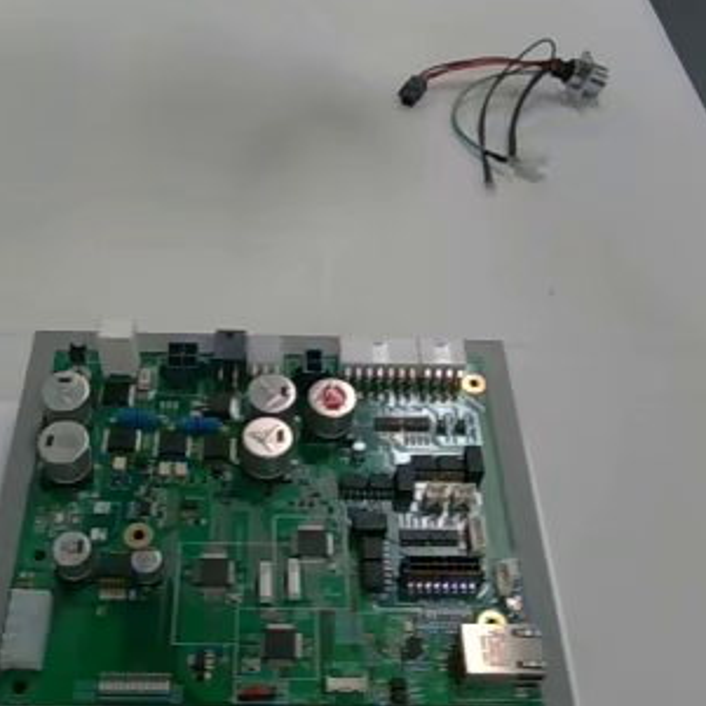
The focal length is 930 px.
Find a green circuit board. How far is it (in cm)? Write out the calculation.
Position in the image: (374, 559)
Edge pixels: (22, 526), (510, 526)
Span in the image = 510 − 22 = 488 px
Real span ≈ 16.9 cm
Depth = focal length × real span ÷ span in the image = 930 × 16.9 ÷ 488 = 32.2 cm
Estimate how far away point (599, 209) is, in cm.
66.3
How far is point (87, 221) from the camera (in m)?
0.632
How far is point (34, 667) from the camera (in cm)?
28.4
